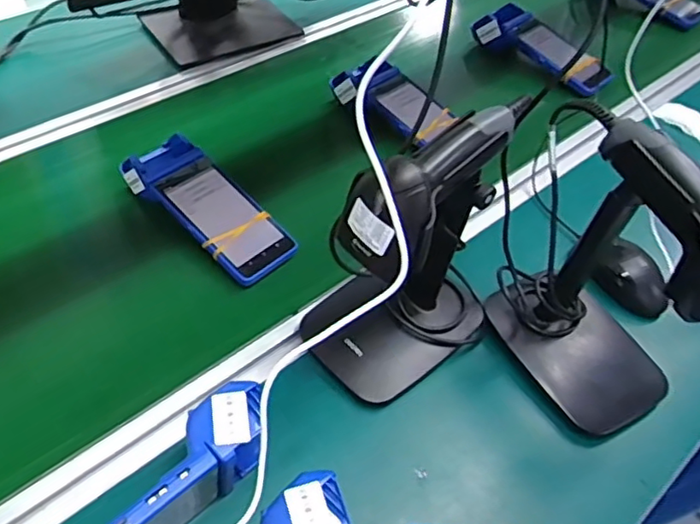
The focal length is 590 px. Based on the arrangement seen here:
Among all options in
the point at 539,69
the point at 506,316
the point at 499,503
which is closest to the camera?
the point at 499,503

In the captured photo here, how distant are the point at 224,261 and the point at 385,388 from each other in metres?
0.214

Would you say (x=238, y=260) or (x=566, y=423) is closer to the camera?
(x=566, y=423)

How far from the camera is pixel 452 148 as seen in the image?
1.421 ft

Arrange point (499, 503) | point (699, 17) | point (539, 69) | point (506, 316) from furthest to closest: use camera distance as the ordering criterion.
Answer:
point (699, 17) → point (539, 69) → point (506, 316) → point (499, 503)

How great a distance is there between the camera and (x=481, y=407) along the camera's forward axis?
0.572 m

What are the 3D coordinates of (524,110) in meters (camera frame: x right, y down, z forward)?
(0.138, -0.121, 0.491)

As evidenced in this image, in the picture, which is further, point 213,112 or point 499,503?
point 213,112

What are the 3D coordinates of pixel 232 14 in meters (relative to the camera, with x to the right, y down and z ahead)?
(-0.196, -0.412, 0.987)

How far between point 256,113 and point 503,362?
0.670 metres

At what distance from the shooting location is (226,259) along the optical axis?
24.25 inches

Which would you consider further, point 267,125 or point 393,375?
point 267,125

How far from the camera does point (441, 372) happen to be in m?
0.590

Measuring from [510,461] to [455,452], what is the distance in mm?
51

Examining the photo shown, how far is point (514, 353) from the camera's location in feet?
1.943

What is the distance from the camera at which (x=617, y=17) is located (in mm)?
1300

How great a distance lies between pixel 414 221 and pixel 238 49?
67.5 centimetres

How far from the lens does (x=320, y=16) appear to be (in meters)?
1.038

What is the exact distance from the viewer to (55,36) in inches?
35.53

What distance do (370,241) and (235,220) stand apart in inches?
10.64

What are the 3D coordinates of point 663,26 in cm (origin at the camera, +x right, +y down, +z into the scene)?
(59.4, -44.8, 119.3)

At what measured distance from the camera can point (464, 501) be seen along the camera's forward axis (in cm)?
50.2
